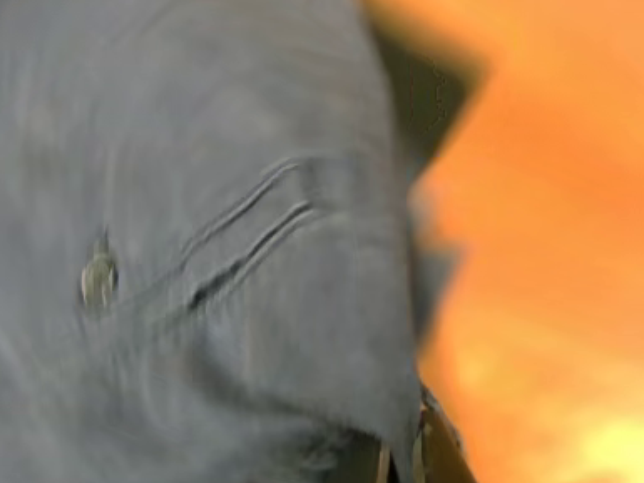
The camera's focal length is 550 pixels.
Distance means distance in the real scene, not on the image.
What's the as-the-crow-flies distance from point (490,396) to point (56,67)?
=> About 15.9 inches.
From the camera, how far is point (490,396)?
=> About 15.5 inches.
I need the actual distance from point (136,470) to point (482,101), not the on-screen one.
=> About 15.1 inches.
